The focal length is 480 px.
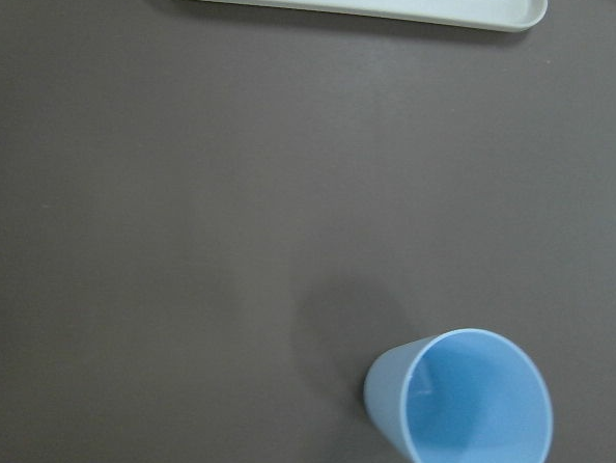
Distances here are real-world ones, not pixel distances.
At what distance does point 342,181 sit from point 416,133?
0.222 ft

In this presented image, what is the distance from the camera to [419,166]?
34.0 centimetres

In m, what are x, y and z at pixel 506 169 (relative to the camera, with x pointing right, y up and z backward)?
(0.146, 0.045, -0.354)

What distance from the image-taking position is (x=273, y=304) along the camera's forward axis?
0.30m

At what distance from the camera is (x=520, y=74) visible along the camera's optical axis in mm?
374

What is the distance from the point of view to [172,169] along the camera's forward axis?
0.30 meters

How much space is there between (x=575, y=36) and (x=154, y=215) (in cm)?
36.1

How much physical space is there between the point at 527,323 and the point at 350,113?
7.45 inches

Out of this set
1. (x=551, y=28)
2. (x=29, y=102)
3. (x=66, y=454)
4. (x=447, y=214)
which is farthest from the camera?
(x=551, y=28)

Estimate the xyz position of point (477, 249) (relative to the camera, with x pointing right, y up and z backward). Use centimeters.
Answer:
(11.8, -1.3, -33.6)

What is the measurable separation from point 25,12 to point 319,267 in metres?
0.25

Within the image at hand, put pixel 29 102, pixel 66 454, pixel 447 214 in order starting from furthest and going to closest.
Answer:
1. pixel 447 214
2. pixel 29 102
3. pixel 66 454

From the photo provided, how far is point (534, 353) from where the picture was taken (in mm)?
329

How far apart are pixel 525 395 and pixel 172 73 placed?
28.2cm

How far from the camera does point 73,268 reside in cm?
28.0

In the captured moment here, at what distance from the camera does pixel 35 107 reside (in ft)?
0.96

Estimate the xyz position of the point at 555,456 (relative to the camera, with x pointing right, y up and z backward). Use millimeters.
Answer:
(162, -147, -317)

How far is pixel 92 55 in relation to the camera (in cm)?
30.8

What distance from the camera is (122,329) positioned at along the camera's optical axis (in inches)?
10.98

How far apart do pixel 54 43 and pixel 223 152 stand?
0.415 ft

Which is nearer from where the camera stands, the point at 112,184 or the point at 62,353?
the point at 62,353

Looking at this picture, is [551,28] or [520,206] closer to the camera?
[520,206]

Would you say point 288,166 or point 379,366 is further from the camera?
point 288,166
